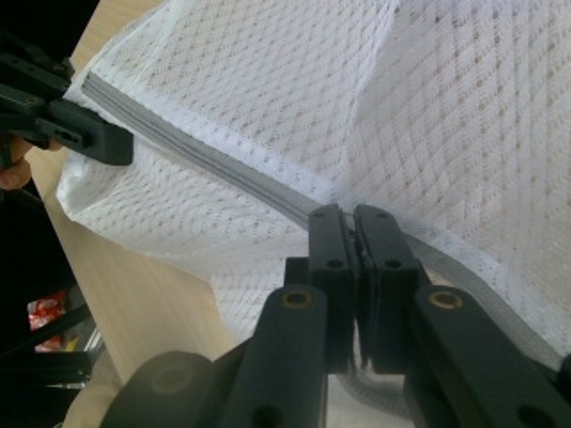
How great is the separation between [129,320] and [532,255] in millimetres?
232

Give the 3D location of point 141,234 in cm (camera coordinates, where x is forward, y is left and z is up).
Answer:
(17.5, 6.3, -0.9)

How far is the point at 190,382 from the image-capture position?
0.05m

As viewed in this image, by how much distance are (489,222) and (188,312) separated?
0.545 feet

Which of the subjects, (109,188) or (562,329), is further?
(109,188)

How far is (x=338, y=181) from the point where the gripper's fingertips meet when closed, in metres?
0.03

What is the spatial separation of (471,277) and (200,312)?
14.9 centimetres

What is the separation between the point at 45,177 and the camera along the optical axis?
409mm

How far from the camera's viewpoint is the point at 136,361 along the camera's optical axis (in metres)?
0.24

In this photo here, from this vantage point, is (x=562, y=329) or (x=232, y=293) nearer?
(x=562, y=329)

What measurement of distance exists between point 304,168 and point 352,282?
67 mm

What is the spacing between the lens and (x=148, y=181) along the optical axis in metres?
0.17

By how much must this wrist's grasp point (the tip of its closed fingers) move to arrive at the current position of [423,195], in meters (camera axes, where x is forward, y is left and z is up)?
(0.007, -0.026, 0.012)

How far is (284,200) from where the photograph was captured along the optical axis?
0.438ft

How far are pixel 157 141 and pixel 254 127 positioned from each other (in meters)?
0.04

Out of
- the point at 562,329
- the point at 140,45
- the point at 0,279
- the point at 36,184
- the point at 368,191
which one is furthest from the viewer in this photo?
the point at 0,279

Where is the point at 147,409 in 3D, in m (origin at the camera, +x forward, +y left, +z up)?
(0.047, 0.016, -0.023)

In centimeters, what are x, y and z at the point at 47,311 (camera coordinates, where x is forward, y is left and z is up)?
(157.3, 92.3, -37.9)

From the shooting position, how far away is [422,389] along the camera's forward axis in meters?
0.07

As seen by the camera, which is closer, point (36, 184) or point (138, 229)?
point (138, 229)

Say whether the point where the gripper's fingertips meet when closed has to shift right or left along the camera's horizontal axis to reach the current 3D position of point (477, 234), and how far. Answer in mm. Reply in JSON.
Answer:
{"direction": "right", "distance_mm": 35}

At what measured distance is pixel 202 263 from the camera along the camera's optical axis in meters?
0.17

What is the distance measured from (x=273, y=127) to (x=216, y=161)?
2.6 cm

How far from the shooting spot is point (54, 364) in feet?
4.66

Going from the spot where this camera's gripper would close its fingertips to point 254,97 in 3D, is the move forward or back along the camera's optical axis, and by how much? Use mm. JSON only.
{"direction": "forward", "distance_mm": 38}

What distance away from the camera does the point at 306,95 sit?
5.62 inches

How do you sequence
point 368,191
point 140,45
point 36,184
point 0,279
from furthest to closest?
point 0,279, point 36,184, point 140,45, point 368,191
